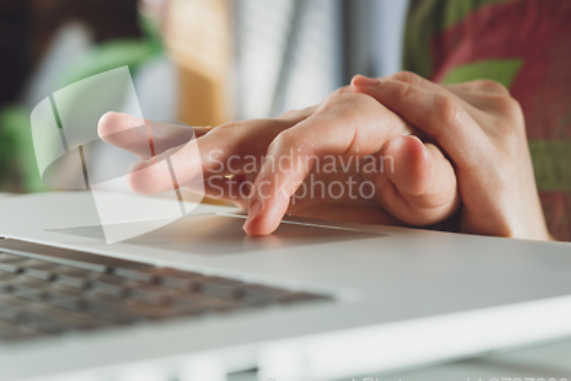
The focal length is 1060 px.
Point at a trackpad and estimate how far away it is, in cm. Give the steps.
Location: (225, 234)
Edges: (57, 231), (385, 234)
Span in the image = √((385 - 57)² + (234 - 231)²) = 328 px
Physical span ≈ 11.7 cm
Distance = focal length × physical span / span in the image = 1060 × 11.7 / 328 = 37.8 cm
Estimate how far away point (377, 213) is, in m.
0.469
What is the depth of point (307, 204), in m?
0.486
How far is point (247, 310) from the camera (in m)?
0.269
